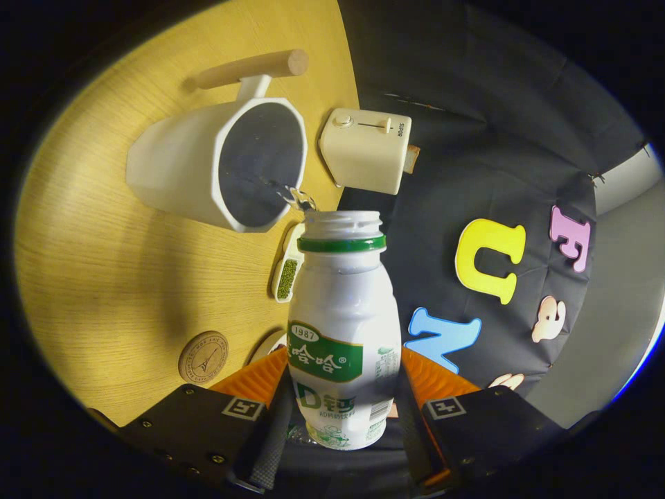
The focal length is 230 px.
| distance from the capless white bottle seen at (x=342, y=326) to the spot at (x=457, y=161) | 93.9 centimeters |
| range offset the spot at (x=163, y=247) behind the spot at (x=338, y=427) | 7.3 centimeters |
| the spot at (x=318, y=397) to the spot at (x=163, y=247) straight line | 18.1 centimeters |
| camera depth of the spot at (x=476, y=270) | 69.9 centimeters |
| the capless white bottle seen at (x=342, y=326) depth from viewpoint | 8.3 centimeters |
| line length the spot at (x=324, y=403) to the spot at (x=263, y=419) | 3.9 centimeters |
| nearer of the spot at (x=263, y=419) and the spot at (x=318, y=397) | the spot at (x=263, y=419) |
| depth at the spot at (x=324, y=403) | 8.8 centimeters |
